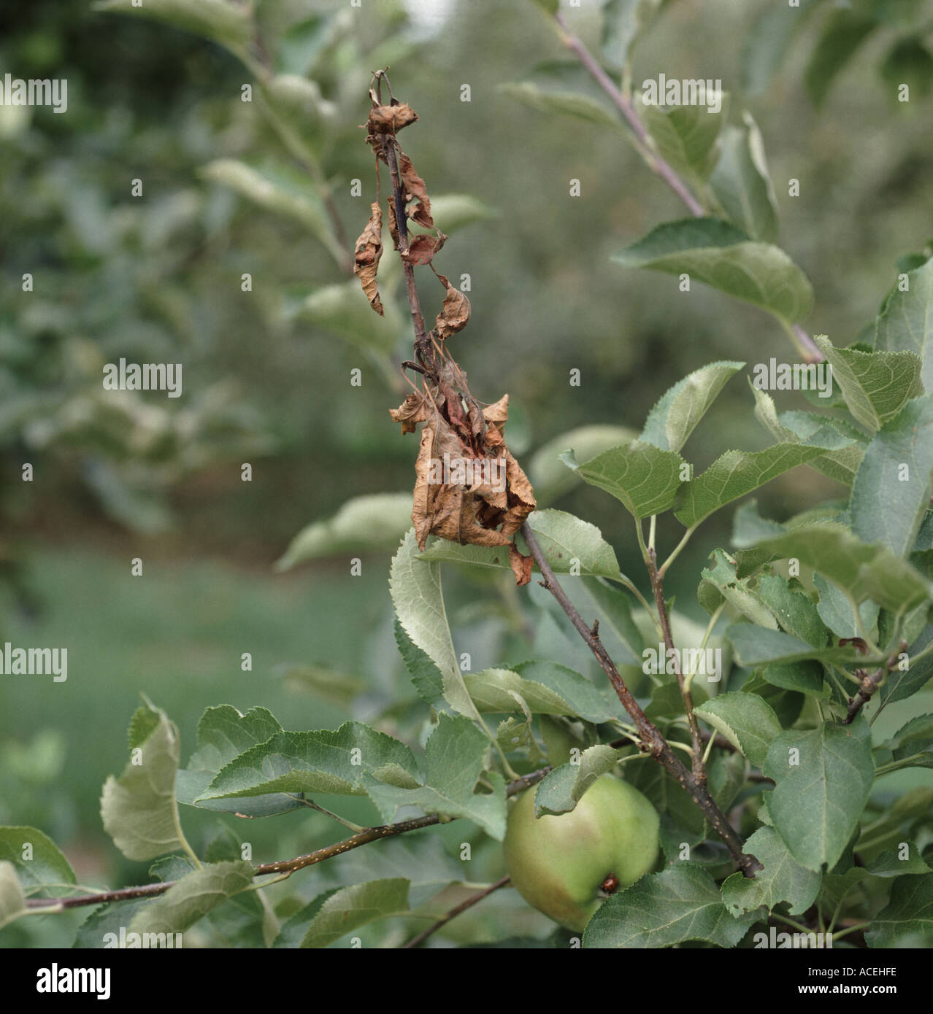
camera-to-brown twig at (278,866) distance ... 0.578 m
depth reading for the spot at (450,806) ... 0.537 m
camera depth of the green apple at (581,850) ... 0.585 m
